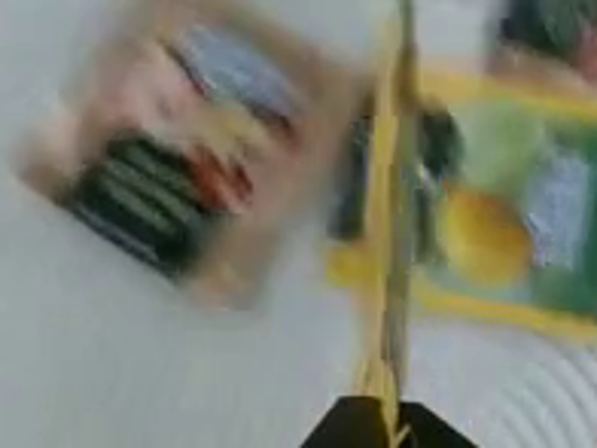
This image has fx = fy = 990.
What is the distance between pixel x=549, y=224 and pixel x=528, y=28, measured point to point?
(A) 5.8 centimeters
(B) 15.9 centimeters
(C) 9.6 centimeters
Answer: (A)
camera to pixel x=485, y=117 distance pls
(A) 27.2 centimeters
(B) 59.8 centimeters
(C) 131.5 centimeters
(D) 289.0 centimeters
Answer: (A)
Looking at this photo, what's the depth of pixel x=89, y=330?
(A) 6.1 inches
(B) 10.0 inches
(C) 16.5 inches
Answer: (B)
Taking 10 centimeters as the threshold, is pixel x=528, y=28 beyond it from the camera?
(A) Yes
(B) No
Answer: (A)
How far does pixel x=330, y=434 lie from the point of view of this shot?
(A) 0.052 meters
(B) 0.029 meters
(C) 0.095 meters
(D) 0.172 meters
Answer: (C)
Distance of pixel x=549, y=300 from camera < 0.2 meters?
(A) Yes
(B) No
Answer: (B)
